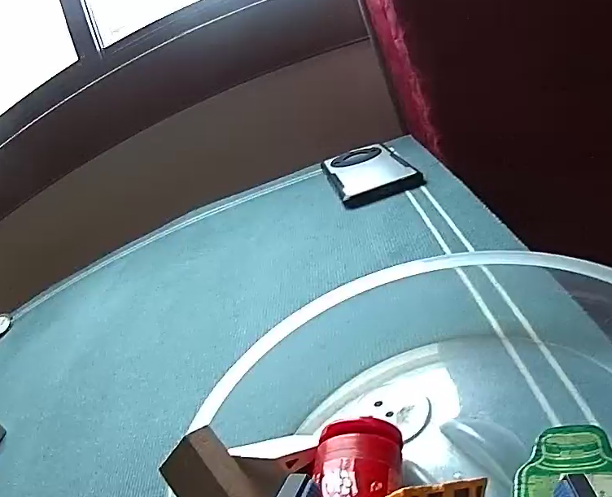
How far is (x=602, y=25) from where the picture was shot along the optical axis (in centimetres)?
44.8

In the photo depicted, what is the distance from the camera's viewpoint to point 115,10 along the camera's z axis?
0.804 m

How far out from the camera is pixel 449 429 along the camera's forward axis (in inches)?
7.66

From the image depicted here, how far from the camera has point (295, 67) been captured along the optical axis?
28.72 inches

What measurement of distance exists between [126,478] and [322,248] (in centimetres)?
22.6

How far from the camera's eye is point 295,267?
386mm

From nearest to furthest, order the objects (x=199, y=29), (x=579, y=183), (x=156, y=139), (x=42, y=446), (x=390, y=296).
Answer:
(x=390, y=296) → (x=42, y=446) → (x=579, y=183) → (x=199, y=29) → (x=156, y=139)

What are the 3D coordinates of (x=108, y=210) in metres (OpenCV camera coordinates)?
(-0.335, -0.076, 0.804)

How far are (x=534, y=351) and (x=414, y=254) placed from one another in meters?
0.134

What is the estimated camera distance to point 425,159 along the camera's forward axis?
508 mm

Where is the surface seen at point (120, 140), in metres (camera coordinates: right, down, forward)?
(-0.306, -0.182, 0.766)

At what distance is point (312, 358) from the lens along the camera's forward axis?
0.811ft

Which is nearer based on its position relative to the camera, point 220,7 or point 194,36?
point 194,36

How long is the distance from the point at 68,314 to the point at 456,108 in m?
0.468

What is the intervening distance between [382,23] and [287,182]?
0.220 m

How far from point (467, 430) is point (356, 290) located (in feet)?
0.306

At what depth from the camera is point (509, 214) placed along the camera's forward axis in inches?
20.84

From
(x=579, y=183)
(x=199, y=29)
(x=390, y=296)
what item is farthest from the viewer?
(x=199, y=29)

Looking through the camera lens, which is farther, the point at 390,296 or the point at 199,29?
the point at 199,29

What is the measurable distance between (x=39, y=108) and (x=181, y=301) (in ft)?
2.142

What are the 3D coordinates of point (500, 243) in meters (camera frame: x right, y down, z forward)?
(0.127, -0.005, 0.315)

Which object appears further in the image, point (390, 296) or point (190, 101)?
point (190, 101)

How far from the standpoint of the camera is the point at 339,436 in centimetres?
17.4
